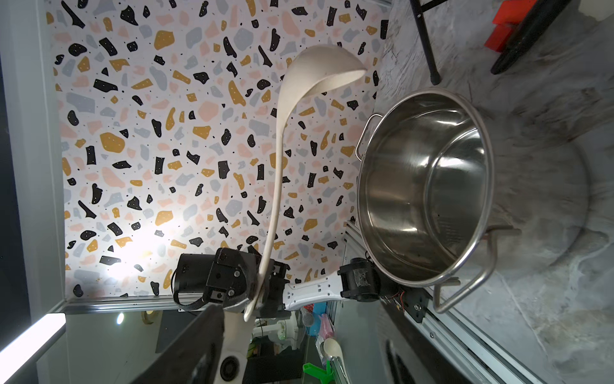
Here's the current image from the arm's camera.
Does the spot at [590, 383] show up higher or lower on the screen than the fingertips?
lower
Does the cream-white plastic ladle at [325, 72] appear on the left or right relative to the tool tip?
right
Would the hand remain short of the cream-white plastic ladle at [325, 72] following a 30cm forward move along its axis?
no
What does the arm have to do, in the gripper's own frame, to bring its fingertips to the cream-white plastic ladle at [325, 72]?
right: 1.6cm, up: 9.0cm, forward: 13.1cm
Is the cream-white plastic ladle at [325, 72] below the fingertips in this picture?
no
